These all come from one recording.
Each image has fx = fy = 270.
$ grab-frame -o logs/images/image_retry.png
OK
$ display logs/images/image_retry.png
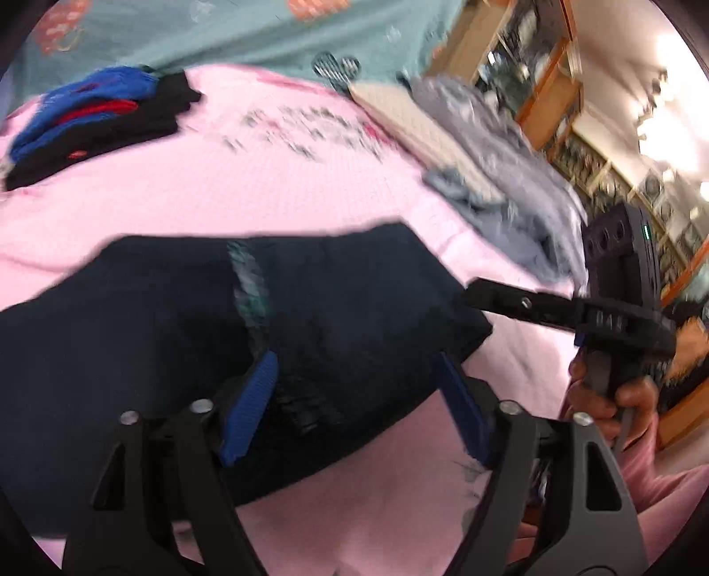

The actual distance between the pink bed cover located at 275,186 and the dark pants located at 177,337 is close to 21 cm.
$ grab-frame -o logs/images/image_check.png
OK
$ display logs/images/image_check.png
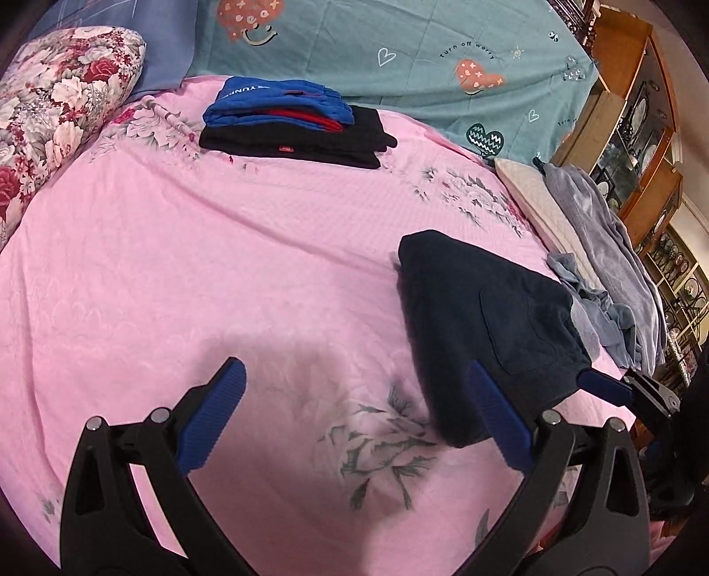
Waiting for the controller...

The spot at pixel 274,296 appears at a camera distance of 21 cm.
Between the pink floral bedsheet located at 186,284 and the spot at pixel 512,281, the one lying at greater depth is the spot at pixel 512,281.
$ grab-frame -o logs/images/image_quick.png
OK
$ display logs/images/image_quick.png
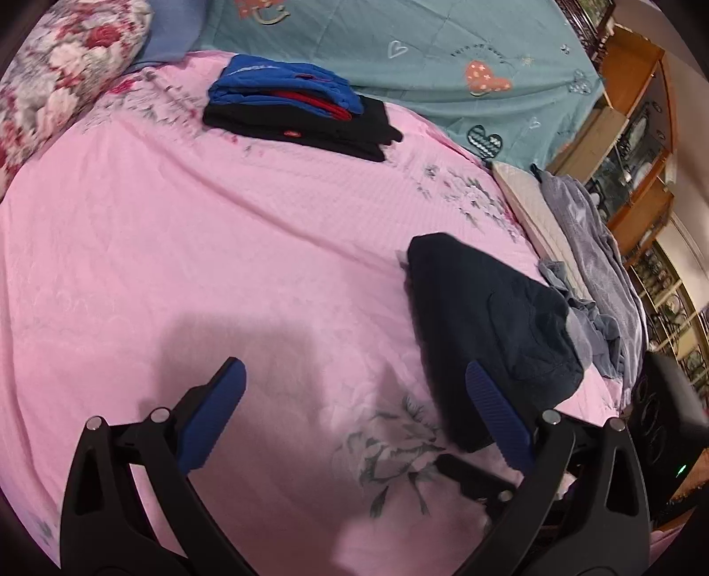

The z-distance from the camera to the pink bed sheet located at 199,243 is 18 cm.
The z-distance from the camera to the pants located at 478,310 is 20 cm.
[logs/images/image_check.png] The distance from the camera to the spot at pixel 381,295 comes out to 25 cm.
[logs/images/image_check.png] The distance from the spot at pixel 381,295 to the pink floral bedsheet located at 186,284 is 17 cm.
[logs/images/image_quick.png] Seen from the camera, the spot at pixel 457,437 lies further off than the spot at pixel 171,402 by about 4 cm.
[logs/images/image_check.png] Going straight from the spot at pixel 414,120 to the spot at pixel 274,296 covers 60 cm.
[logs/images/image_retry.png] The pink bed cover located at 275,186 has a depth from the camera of 29 cm.
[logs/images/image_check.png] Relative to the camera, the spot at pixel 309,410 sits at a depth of 15 cm.
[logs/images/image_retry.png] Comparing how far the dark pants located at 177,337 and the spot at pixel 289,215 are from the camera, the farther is the spot at pixel 289,215.
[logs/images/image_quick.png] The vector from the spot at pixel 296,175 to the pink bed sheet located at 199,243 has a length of 15 cm.
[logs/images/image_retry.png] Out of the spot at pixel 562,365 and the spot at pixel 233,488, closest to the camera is the spot at pixel 233,488.
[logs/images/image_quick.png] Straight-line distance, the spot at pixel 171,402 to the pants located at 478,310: 22 cm.
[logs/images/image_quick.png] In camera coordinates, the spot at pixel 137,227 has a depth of 16 cm.
